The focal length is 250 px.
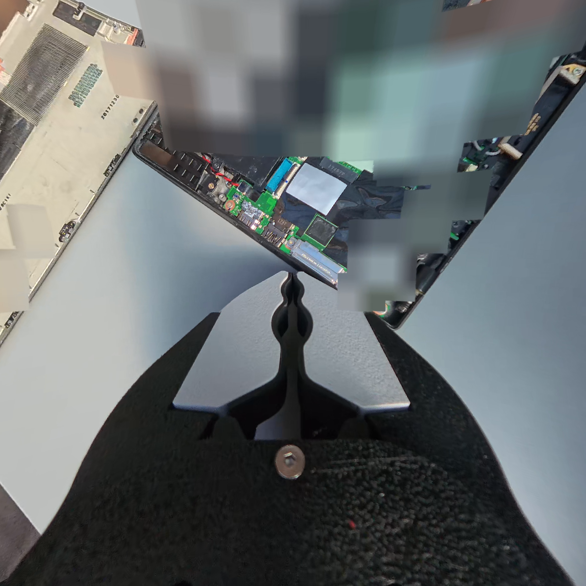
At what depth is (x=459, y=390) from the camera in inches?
4.73

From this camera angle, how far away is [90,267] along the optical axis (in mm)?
182

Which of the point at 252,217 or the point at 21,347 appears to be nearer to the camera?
the point at 252,217

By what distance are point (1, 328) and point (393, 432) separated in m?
0.288

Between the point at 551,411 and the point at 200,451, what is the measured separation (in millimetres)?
150

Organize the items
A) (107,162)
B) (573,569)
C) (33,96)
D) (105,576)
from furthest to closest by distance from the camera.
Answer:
(33,96), (107,162), (573,569), (105,576)

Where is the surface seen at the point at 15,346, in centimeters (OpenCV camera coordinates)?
(-21.5, 4.1, 19.0)

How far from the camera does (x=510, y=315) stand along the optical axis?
0.389 ft

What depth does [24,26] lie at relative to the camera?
0.230 m

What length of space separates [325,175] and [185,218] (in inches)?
3.81

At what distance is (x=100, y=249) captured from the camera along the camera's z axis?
0.182m

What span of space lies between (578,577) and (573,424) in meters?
0.061

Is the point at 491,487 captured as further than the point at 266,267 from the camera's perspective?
No

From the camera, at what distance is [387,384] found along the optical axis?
6.8cm

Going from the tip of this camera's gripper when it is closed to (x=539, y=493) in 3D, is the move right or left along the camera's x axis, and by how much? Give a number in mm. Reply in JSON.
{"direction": "right", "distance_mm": 110}

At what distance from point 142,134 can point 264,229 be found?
128 millimetres

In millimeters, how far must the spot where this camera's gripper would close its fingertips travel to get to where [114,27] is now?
257

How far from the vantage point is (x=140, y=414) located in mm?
61

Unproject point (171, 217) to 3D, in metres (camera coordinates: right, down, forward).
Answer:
(-0.084, -0.052, 0.171)

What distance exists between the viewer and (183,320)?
0.160m

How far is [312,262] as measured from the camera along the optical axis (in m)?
0.142

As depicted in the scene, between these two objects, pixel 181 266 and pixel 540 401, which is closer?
pixel 540 401

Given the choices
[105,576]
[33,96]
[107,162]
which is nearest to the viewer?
[105,576]

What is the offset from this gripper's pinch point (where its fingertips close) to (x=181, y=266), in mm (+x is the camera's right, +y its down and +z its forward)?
(-74, -8, 22)

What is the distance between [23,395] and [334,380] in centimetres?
24.6

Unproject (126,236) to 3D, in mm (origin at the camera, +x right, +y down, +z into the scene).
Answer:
(-120, -41, 178)

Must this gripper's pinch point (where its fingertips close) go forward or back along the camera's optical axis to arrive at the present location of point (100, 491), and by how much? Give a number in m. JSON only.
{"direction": "back", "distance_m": 0.095}
